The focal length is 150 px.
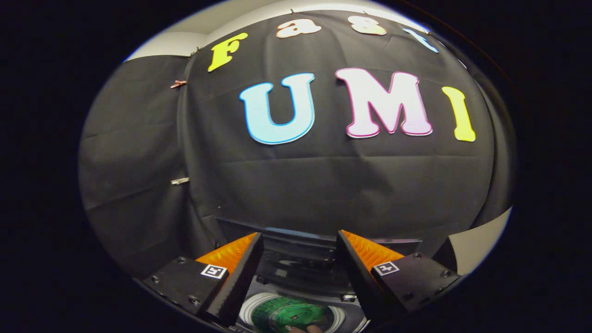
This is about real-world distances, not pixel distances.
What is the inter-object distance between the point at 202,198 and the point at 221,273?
0.831 meters

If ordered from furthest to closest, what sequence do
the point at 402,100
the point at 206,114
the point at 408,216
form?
the point at 206,114
the point at 408,216
the point at 402,100

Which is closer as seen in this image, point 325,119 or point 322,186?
point 325,119

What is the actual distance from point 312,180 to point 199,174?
603 millimetres

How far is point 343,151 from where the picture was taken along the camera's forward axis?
1.624 feet

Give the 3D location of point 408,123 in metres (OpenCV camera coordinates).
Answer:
(0.380, -0.200, 0.406)

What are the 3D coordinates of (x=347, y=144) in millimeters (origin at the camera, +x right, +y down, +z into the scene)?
(159, -111, 486)

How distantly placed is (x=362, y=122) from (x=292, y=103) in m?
0.259

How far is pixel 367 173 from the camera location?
0.486 m

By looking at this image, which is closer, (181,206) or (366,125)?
(366,125)

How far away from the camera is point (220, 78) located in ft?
1.819

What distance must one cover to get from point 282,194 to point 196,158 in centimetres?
52.8

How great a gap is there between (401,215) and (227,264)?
1.964ft

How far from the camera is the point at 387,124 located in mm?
430

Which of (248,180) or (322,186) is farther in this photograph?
(248,180)

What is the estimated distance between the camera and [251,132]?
0.570 meters

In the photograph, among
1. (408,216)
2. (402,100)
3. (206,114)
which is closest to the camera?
(402,100)

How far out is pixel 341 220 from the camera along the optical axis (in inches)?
21.47

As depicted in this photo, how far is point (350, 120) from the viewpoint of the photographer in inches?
18.34

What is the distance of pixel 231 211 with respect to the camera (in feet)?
2.260

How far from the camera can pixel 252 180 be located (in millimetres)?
614

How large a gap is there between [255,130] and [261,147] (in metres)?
0.087

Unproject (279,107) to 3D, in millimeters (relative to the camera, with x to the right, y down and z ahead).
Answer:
(-77, -283, 520)
